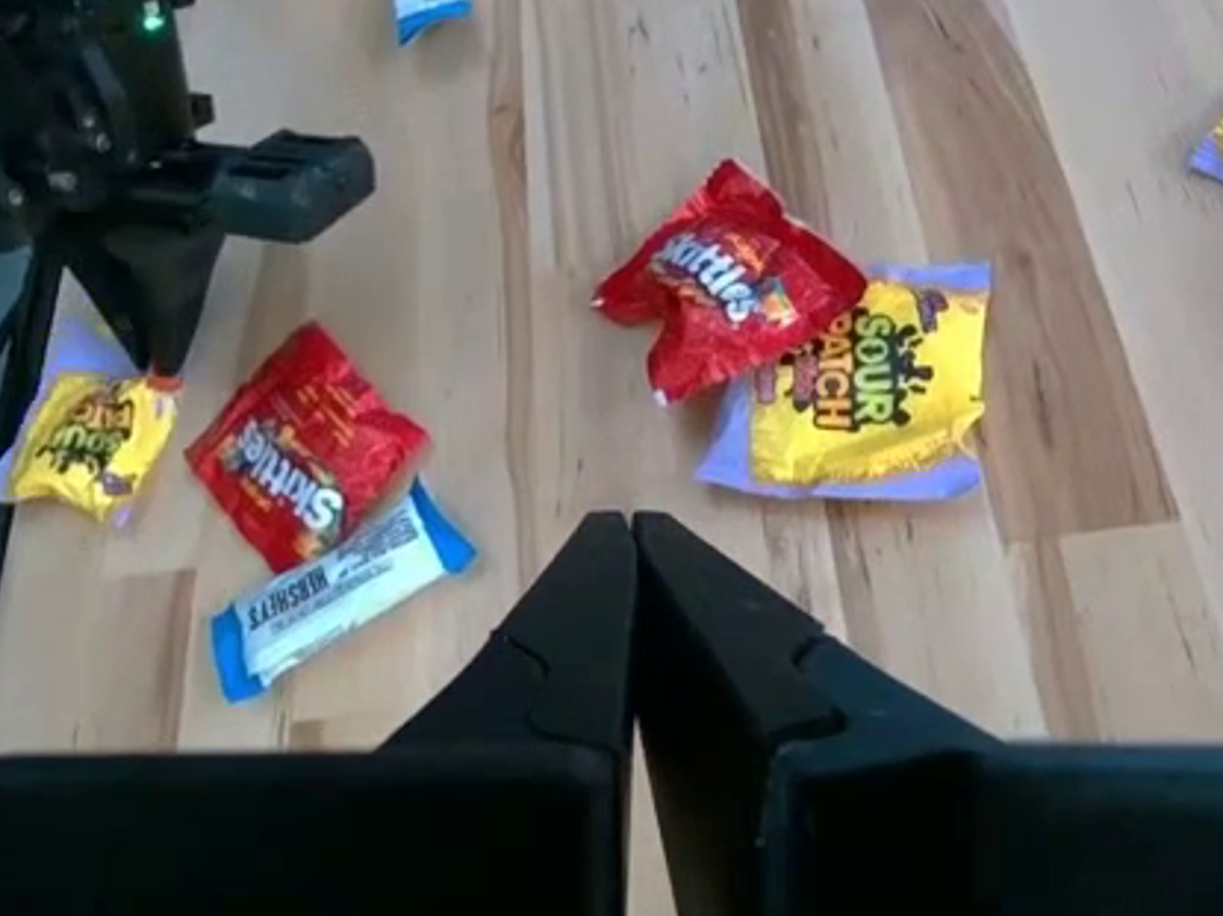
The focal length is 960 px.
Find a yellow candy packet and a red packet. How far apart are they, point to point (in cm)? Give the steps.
Yellow candy packet: pixel (867, 402), depth ~ 27.4 cm
Red packet: pixel (305, 449), depth ~ 33.9 cm
Gap in the image plane ~ 17.9 cm
Depth gap = 33.9 - 27.4 = 6.5 cm
Distance = sqrt(gap in the image plane**2 + depth gap**2) = sqrt(17.9**2 + 6.5**2) = 19.0 cm
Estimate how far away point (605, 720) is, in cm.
6.2
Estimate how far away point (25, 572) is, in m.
0.372
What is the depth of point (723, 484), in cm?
28.2
